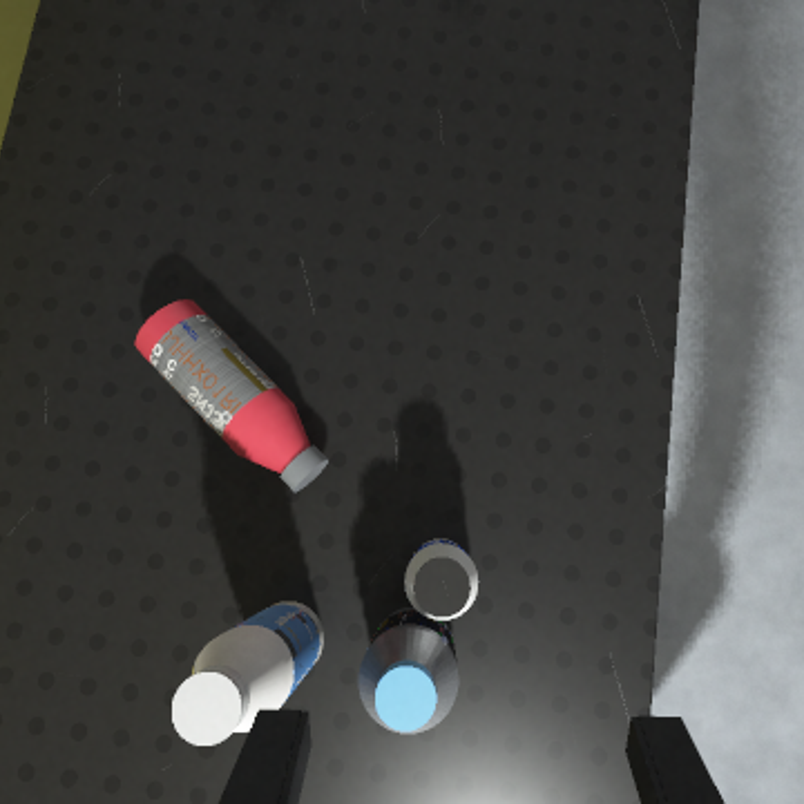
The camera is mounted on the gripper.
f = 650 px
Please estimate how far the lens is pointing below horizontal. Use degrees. 80°.
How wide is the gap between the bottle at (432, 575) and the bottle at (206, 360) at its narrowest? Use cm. 8 cm.
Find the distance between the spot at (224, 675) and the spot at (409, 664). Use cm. 9 cm.
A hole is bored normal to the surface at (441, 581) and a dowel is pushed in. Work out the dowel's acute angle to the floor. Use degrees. 90°.
